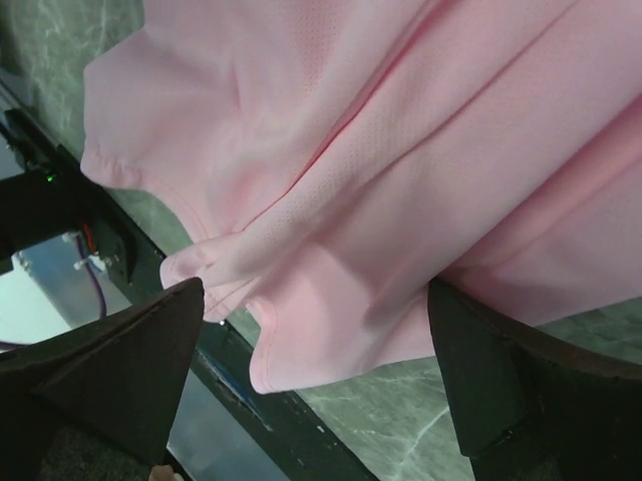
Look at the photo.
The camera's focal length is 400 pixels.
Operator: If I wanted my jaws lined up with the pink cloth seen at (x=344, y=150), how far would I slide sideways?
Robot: 1.0 centimeters to the right
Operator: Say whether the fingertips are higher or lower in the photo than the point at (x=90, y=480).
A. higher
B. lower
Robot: A
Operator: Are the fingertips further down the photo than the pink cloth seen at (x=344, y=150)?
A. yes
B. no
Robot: A
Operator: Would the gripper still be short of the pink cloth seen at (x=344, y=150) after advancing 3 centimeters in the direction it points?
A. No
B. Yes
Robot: A
